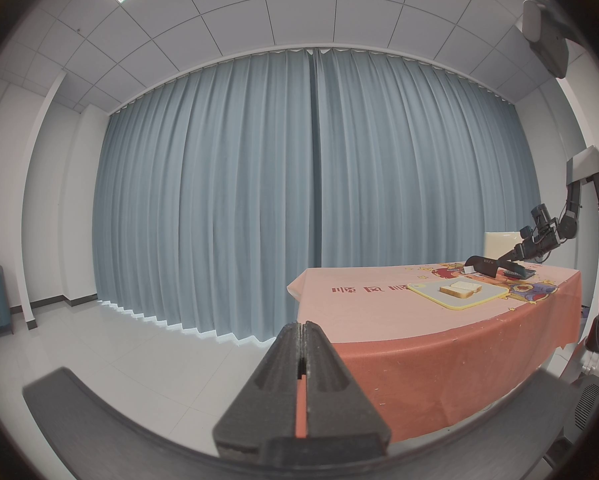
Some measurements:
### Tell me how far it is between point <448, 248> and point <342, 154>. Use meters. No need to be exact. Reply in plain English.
Roughly 1.2 m in a straight line.

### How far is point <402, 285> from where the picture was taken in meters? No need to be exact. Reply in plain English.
Its depth is about 0.5 m.

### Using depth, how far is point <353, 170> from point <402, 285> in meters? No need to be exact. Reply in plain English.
Roughly 1.0 m in a straight line.

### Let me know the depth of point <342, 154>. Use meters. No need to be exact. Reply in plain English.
Depth: 1.2 m.

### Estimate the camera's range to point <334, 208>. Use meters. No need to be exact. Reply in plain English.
Roughly 1.3 m.

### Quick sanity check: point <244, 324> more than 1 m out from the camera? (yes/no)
yes

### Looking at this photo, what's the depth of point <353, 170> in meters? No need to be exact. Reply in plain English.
I'd say 1.2 m.

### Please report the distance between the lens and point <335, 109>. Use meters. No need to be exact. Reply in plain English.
Estimated at 1.2 m.

